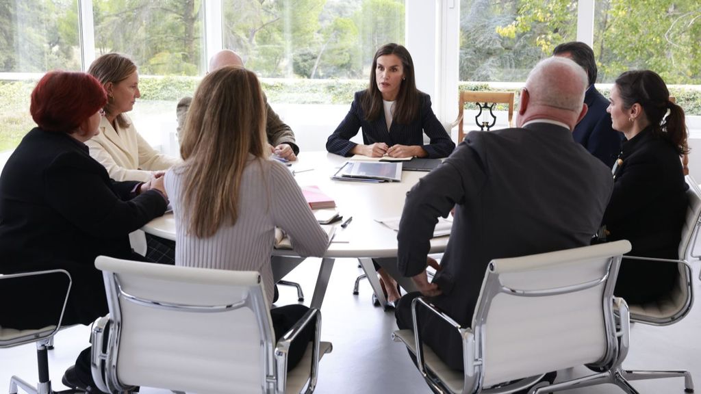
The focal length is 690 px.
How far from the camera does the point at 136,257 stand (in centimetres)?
247

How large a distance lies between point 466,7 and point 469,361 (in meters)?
5.20

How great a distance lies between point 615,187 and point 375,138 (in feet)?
6.07

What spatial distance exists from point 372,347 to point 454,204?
1.48m

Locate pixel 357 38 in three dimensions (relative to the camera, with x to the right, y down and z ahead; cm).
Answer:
(7, -152, 657)

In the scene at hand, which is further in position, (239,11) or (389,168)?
(239,11)

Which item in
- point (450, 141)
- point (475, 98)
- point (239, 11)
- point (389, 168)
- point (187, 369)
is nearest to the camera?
point (187, 369)

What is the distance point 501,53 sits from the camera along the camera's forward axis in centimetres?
647

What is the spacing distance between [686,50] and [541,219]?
5.18m

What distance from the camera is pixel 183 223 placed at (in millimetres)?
1930

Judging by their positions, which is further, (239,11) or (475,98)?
(239,11)

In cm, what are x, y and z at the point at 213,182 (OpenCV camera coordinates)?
(-37, -4, 186)

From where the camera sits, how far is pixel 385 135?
4102 mm

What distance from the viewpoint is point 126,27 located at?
5.34m

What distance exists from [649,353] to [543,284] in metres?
1.64

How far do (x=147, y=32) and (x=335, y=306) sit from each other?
10.7 feet

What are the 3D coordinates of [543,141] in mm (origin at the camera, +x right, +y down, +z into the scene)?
(517, -148, 1840)

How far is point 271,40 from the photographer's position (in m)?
6.56

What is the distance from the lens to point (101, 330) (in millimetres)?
1768

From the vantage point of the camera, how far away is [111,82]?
299cm

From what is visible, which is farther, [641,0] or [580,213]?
[641,0]

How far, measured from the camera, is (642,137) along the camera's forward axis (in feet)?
8.45

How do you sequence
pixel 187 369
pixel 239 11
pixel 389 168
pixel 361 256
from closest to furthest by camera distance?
pixel 187 369 < pixel 361 256 < pixel 389 168 < pixel 239 11
